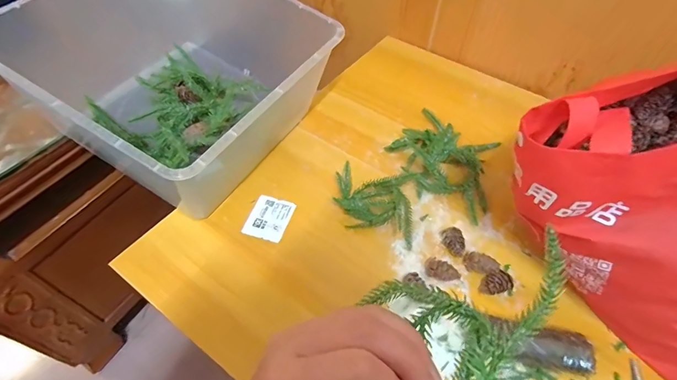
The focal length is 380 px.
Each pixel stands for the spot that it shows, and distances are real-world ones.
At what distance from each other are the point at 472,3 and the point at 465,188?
1.060 feet

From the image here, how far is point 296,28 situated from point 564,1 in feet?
1.764

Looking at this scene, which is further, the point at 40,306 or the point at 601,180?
the point at 40,306

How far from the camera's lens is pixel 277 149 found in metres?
0.530

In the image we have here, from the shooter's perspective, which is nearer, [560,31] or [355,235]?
[355,235]

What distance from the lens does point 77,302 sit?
69.2cm

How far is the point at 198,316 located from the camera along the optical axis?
1.314 feet

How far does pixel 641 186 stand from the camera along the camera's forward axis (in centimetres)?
28.2

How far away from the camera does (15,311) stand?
58.4 cm

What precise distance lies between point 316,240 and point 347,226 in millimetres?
41

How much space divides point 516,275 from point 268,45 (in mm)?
711

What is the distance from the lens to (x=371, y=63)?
2.240ft

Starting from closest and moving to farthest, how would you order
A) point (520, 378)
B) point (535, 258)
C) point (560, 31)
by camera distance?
point (520, 378) → point (535, 258) → point (560, 31)

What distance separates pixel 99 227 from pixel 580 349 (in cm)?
71.0

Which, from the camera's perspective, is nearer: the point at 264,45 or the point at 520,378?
the point at 520,378

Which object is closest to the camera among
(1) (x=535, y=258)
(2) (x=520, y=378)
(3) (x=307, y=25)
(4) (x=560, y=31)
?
(2) (x=520, y=378)

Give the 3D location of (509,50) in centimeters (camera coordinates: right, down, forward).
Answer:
(28.1, -22.9, 61.7)

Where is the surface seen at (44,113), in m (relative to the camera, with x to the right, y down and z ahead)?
(-0.419, -0.109, 0.535)

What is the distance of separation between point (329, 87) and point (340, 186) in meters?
0.225

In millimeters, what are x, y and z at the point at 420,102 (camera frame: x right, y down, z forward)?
(141, -151, 646)

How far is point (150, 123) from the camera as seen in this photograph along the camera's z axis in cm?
48.1

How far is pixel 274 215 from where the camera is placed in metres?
0.467

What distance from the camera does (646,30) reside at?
513mm
